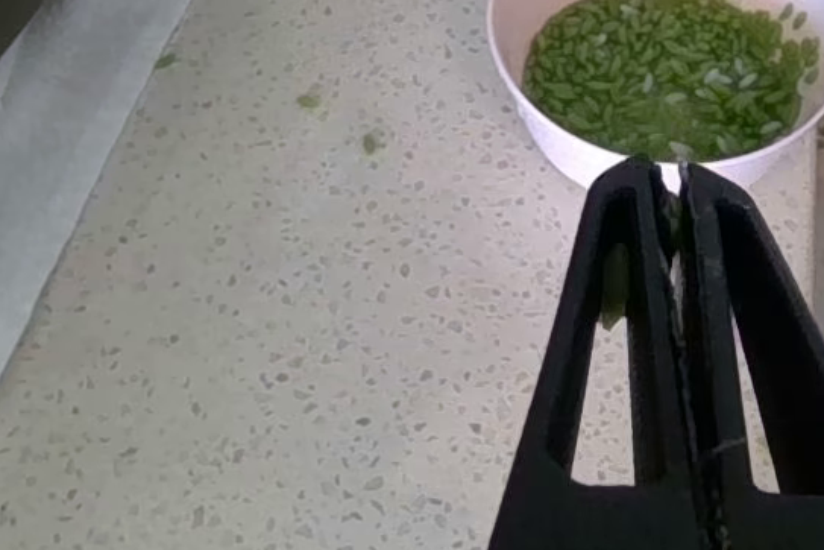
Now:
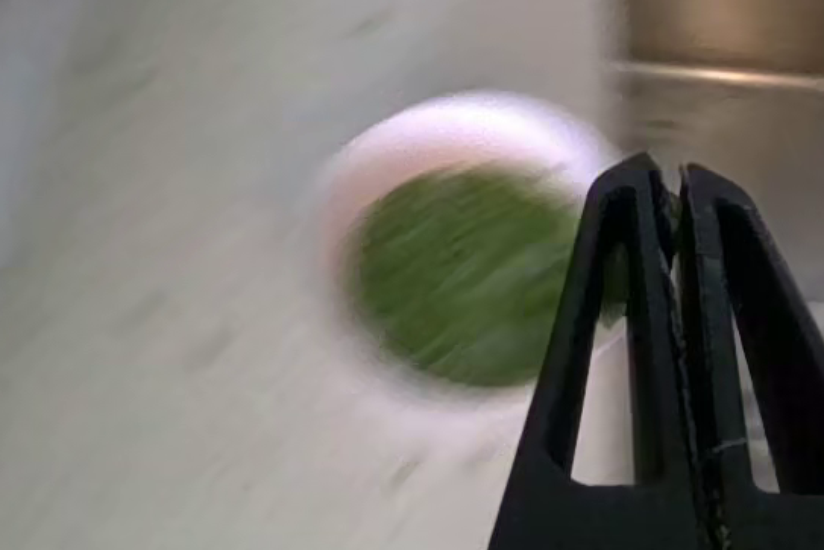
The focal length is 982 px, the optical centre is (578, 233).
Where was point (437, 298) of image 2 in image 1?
[618, 97]
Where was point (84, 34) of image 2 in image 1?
out of view
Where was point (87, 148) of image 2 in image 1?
out of view
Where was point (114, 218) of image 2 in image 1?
[290, 14]
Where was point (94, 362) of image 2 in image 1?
[249, 141]
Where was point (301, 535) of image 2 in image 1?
[440, 332]
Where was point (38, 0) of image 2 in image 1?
out of view
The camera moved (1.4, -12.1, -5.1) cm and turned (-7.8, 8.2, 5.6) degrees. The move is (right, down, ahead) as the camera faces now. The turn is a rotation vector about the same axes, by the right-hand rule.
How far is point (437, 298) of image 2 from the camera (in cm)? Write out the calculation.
In image 1: (618, 97)
Lens distortion: small
Without the rotation = (618, 97) rotated by (7.8, -8.2, -5.6) degrees = (456, -40)
Parallax in y = -40 - 298 = -338 px
Pixels from centre = -40 - 233 = -273 px
Depth = (focal length * move down - pixels from centre * move ahead) / parallax = (982 * (-12.1) - (-273) * (-5.1)) / (-338) = (-11882.2 - 1392.3) / (-338) = -13274.5 / (-338) = 39.3 cm
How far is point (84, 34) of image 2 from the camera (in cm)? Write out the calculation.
In image 1: out of view, so can't triangulate
Depth by eye ~ 44.4 cm
